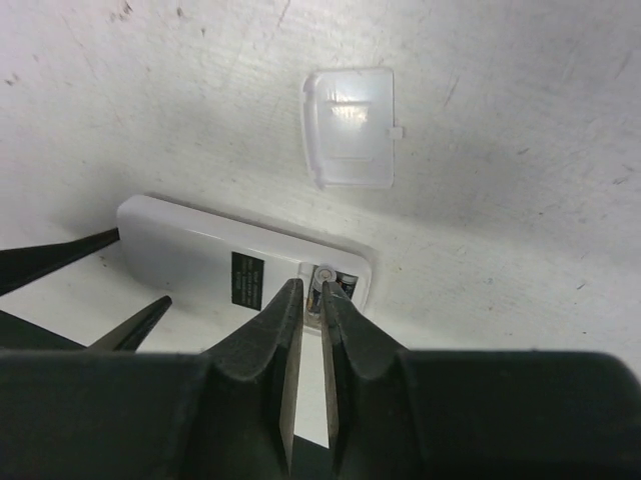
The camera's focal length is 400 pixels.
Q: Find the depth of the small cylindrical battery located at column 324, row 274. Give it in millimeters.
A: 188 mm
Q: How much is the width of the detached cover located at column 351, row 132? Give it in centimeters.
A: 3.8 cm
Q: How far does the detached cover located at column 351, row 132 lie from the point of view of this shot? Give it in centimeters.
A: 16.3 cm
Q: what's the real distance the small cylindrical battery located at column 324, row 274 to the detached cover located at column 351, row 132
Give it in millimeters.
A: 67 mm
